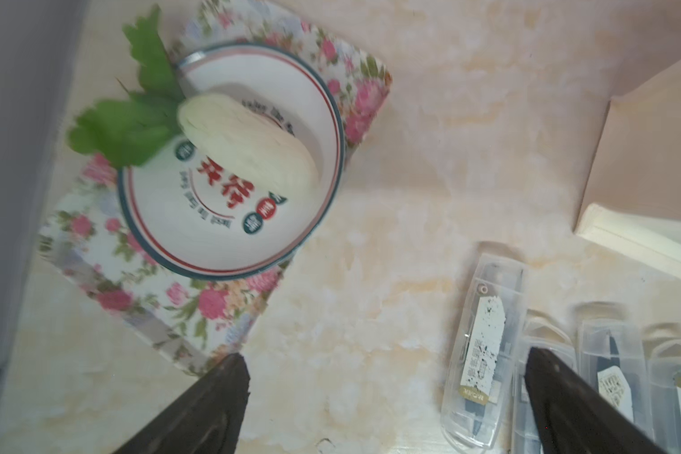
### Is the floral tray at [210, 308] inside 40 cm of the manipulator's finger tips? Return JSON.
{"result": true}

